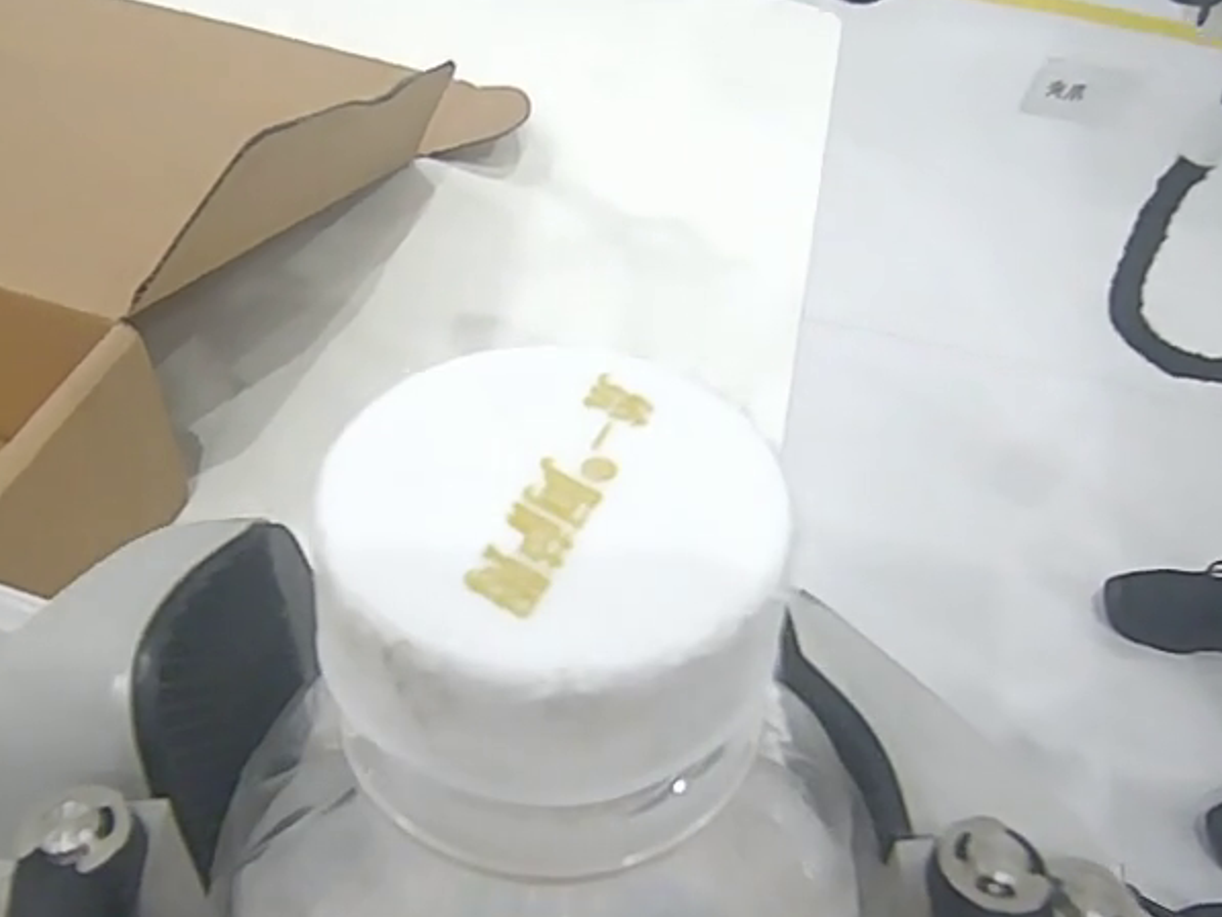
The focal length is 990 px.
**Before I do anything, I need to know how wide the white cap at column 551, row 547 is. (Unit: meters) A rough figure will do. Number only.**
0.04

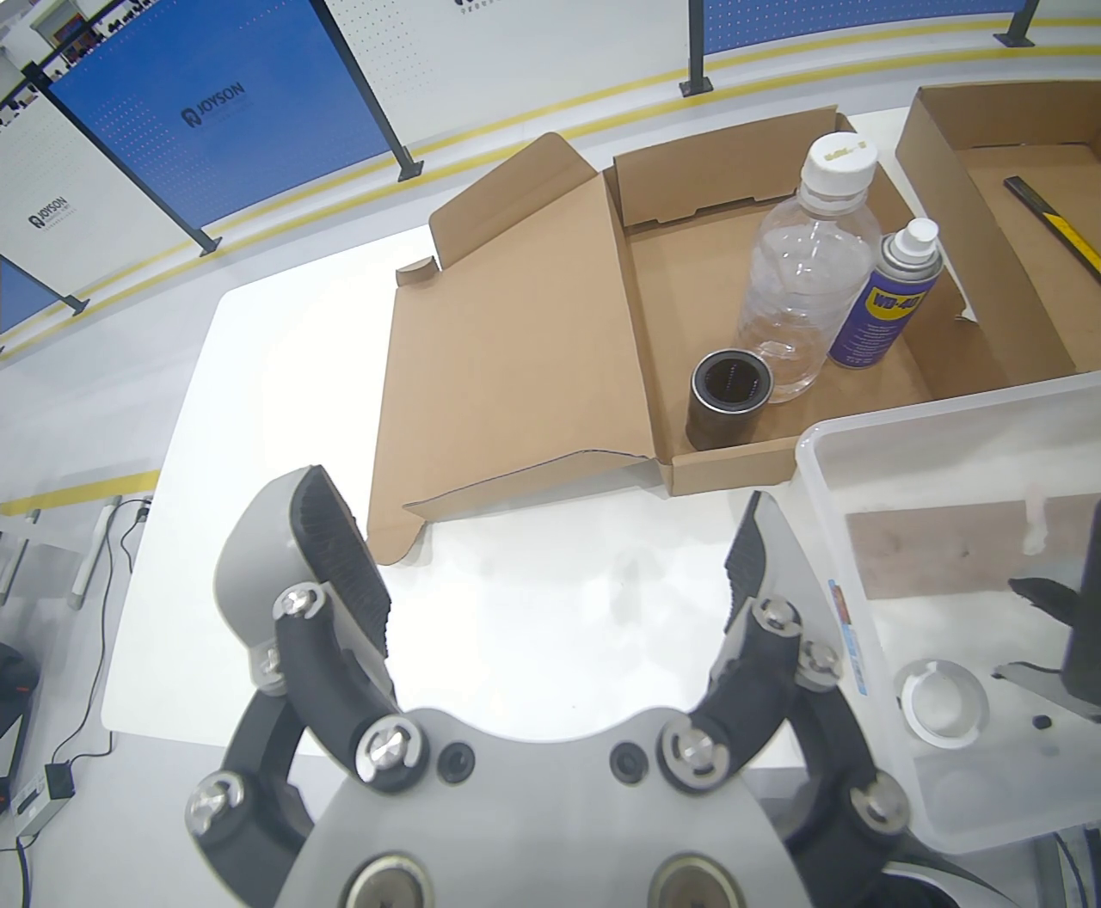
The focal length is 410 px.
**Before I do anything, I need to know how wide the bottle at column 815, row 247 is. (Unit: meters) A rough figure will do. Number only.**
0.06

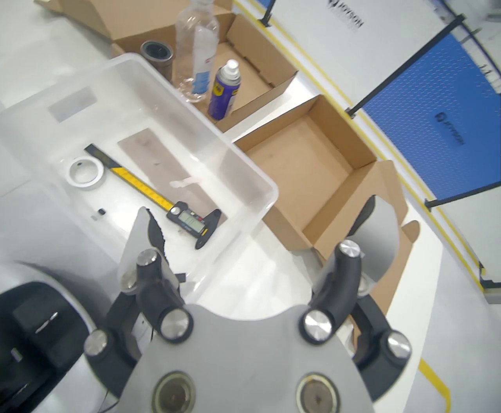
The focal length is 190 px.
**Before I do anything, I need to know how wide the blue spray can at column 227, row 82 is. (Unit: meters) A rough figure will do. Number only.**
0.04

